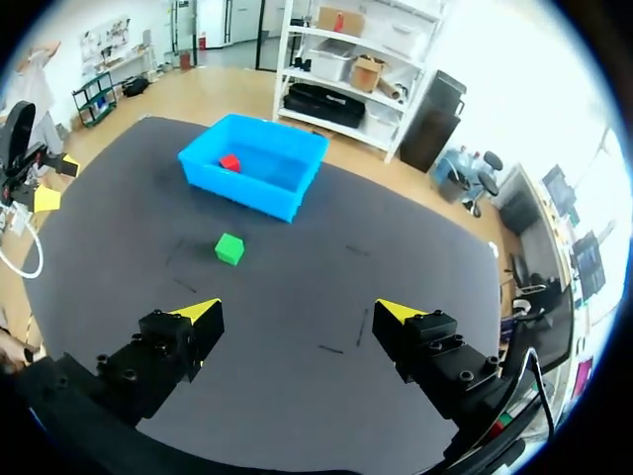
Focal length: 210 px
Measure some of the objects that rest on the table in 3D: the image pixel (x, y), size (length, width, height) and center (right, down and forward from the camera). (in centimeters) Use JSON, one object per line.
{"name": "green cube", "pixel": [229, 249], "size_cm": [3.6, 3.3, 2.8], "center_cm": [-12.0, 2.1, 27.9]}

